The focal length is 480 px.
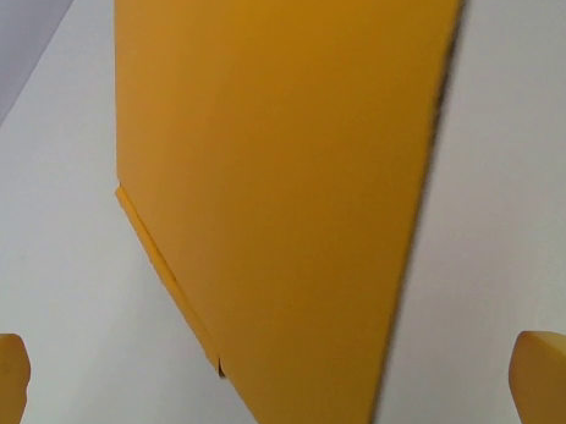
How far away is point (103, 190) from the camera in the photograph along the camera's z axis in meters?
0.346

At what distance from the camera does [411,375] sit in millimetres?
209

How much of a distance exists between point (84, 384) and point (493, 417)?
22.0cm

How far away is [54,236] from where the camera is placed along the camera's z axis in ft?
1.148

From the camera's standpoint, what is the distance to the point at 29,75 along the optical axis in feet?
1.539

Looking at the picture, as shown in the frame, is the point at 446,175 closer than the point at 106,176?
Yes

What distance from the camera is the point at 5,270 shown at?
0.361 m

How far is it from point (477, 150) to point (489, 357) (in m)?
0.093

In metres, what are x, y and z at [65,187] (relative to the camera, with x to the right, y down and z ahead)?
(-0.173, -0.019, 0.368)

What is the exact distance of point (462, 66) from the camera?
0.827 ft

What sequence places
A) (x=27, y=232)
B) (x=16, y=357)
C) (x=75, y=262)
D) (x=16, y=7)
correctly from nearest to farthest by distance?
(x=16, y=357) < (x=75, y=262) < (x=27, y=232) < (x=16, y=7)

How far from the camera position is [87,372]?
0.286m

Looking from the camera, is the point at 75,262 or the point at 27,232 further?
the point at 27,232

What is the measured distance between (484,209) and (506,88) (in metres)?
0.064

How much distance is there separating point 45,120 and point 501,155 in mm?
378

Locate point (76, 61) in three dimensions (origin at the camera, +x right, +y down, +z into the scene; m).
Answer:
(-0.197, -0.143, 0.436)

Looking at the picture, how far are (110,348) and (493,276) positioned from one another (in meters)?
0.214

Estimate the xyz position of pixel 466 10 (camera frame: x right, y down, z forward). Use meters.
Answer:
(0.101, -0.111, 0.263)

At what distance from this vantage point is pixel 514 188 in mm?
218

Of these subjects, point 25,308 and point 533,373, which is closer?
point 533,373

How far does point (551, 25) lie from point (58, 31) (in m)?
0.452

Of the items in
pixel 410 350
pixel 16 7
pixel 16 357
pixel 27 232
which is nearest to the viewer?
pixel 16 357

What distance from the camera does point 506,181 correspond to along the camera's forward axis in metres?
0.220
